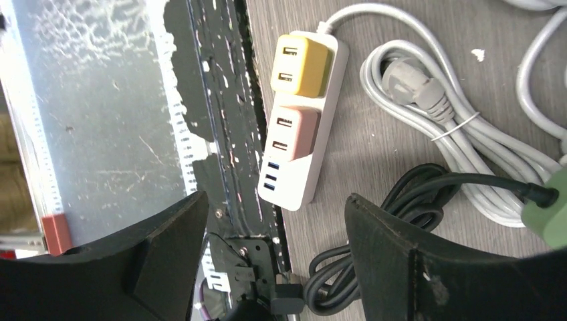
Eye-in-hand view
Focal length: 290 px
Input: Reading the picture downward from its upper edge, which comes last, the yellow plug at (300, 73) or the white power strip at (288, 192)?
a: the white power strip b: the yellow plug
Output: a: the white power strip
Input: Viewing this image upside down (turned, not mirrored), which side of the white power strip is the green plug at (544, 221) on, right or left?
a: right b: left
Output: b: left
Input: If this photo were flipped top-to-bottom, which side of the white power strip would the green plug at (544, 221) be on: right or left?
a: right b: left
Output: a: right
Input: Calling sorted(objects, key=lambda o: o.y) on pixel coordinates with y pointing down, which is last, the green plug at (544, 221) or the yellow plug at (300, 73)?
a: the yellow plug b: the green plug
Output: b: the green plug
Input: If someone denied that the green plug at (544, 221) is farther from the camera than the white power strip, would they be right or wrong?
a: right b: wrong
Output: a: right
